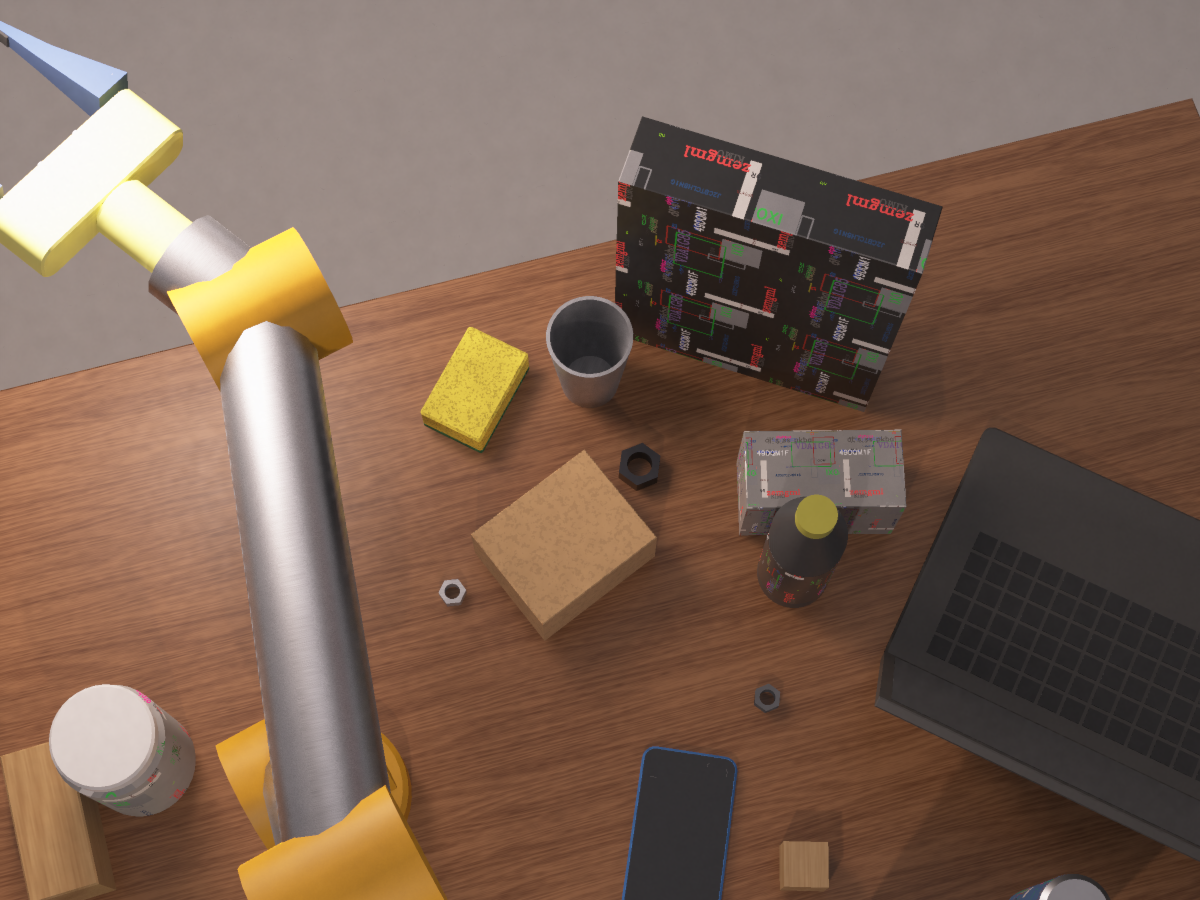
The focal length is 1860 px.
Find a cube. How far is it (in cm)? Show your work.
Pixel: (804, 866)
Edges: (780, 866), (828, 866)
Size in the image = 828 - 780 = 48 px
Real size ≈ 3.6 cm
Distance = focal length · real size / size in the image = 1860 · 3.6 / 48 = 139.5 cm
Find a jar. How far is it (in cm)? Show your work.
Pixel: (122, 750)
Edges: (90, 797), (153, 703)
Size in the image = √((153 - 90)² + (797 - 703)²) = 113 px
Real size ≈ 8.0 cm
Distance = focal length · real size / size in the image = 1860 · 8.0 / 113 = 131.7 cm
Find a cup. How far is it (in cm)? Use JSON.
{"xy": [589, 348], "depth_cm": 155.5}
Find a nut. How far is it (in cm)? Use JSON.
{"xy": [452, 584], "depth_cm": 150.2}
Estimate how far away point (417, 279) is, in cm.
246.5
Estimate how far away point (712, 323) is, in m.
1.48
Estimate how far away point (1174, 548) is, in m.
1.51
